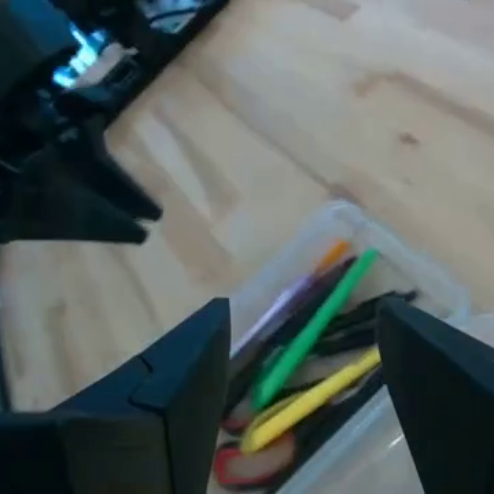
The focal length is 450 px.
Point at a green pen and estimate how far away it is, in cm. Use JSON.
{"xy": [275, 379], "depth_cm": 29.7}
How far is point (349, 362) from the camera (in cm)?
29.9
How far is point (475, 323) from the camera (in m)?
0.27
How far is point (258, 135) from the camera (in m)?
0.45
